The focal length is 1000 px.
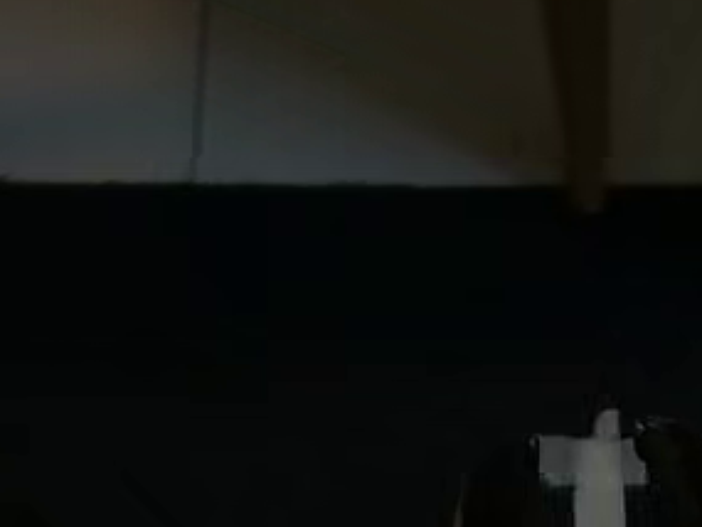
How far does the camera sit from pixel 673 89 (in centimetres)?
68.8

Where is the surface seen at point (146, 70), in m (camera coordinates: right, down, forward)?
(-0.147, -0.143, 0.764)

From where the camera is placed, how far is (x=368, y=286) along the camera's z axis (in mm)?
685

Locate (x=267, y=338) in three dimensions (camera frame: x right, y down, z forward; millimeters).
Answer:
(-54, 51, 687)

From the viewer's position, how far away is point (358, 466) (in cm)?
65.4

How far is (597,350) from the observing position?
0.65 metres

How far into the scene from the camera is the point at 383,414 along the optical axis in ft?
2.17

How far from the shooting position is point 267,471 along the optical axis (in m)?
0.66

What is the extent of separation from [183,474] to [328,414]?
0.10 metres

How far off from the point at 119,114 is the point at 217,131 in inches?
2.95

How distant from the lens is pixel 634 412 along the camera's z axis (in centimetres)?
63.1

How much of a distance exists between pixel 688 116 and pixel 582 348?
0.18 m

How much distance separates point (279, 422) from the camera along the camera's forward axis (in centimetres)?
67.0

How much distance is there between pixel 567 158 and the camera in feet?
2.03

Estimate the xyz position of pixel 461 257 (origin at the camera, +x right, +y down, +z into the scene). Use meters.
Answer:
(0.077, -0.004, 0.679)
